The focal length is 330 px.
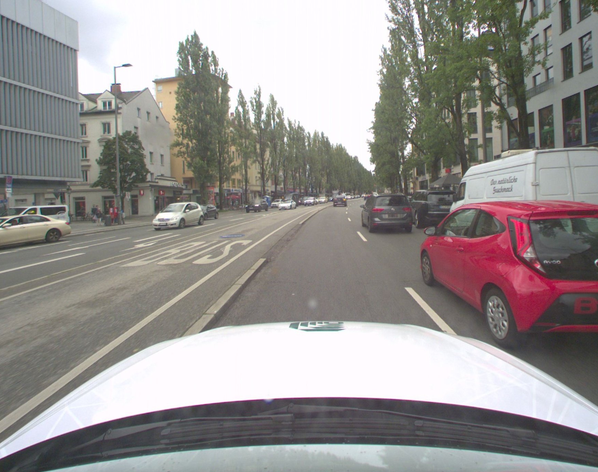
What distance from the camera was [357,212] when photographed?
30.1m

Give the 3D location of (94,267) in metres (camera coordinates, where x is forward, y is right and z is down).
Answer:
(7.95, -4.65, 0.67)

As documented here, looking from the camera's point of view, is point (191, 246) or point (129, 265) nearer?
point (129, 265)

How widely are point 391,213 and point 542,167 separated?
19.7 feet

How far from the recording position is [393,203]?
12.9 m

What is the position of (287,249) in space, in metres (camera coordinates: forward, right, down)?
(9.84, -0.31, 0.35)

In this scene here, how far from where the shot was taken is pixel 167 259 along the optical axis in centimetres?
841

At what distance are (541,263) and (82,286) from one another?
22.2ft

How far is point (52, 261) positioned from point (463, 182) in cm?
1316

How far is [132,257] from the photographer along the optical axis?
9.00 m

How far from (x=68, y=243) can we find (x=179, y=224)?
5743mm

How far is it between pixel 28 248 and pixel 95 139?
3874 cm

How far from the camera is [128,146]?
44955mm

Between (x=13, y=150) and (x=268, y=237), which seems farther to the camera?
(x=13, y=150)

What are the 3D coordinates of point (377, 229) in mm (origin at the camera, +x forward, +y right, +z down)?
(13057, 3141, -278)

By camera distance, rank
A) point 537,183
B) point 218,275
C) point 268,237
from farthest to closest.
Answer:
point 268,237 > point 537,183 > point 218,275

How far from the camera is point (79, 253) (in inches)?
456

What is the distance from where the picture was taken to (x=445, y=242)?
4.86 meters

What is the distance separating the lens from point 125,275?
6.76m

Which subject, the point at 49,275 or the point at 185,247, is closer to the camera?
the point at 49,275

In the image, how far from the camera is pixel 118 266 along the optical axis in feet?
25.9

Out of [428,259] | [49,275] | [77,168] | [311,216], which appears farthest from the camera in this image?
[77,168]

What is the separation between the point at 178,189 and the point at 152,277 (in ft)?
180
